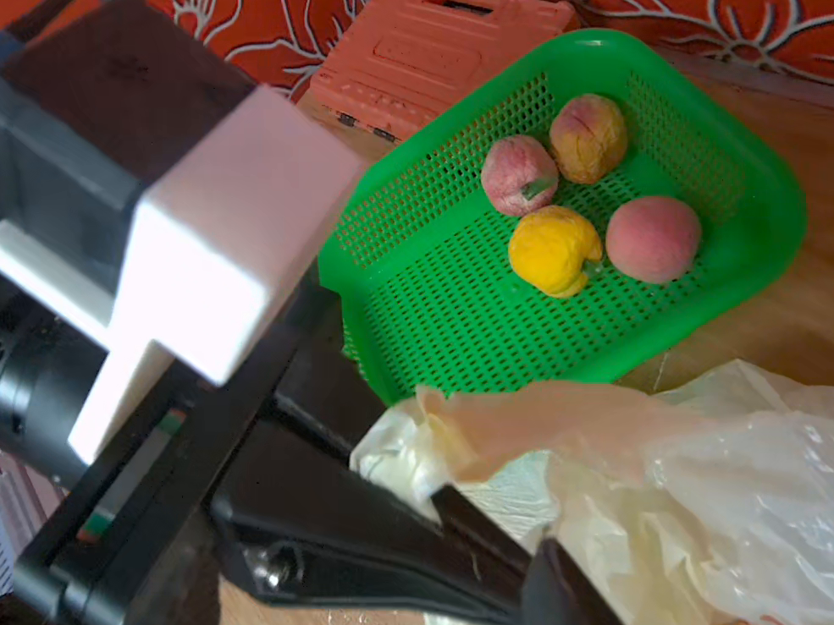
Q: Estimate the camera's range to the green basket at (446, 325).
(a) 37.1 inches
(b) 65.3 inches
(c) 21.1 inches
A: c
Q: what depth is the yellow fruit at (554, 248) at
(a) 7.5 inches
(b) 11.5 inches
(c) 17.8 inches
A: c
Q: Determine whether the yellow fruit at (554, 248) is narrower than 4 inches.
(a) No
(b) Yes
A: b
